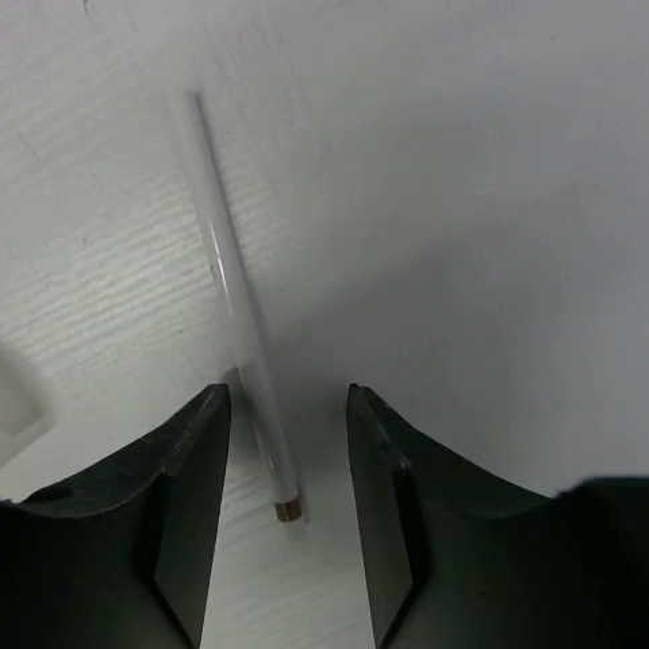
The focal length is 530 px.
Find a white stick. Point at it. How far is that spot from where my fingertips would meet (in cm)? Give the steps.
Where the fingertips would meet: at (286, 397), depth ≈ 14.9 cm
White stick: at (192, 145), depth ≈ 14.0 cm
Ahead = object depth - fingertip depth = 14.0 - 14.9 = -0.9 cm
Right of the fingertips ≈ -2.5 cm
Down from the fingertips ≈ -6.8 cm
Distance = √(ahead² + right² + down²) = √((-0.9)² + (-2.5)² + (-6.8)²) = 7.3 cm
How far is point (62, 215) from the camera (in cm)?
14.5
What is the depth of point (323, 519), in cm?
15.8
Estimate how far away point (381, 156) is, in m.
0.139
